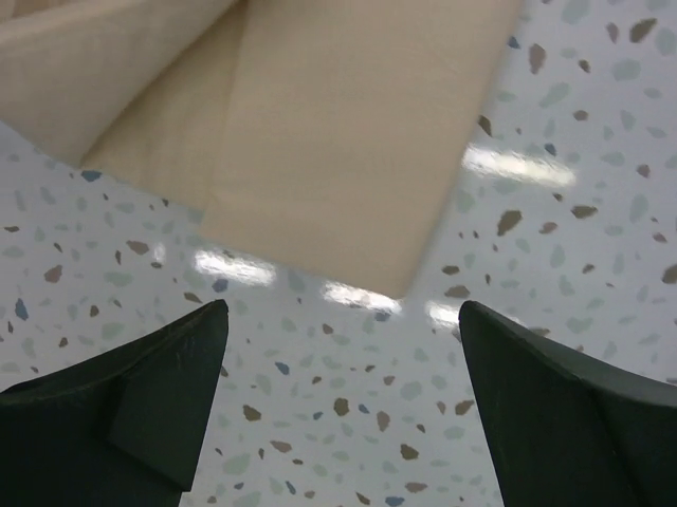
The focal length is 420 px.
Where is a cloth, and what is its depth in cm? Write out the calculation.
Pixel: (311, 121)
Opposite edges: (41, 148), (463, 148)
Span in pixels = 463 − 41 = 422 px
Real span ≈ 32.3 cm
Depth = focal length × real span / span in pixels = 420 × 32.3 / 422 = 32.1 cm
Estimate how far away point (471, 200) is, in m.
0.333
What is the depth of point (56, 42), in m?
0.252
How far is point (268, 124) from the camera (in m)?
0.330
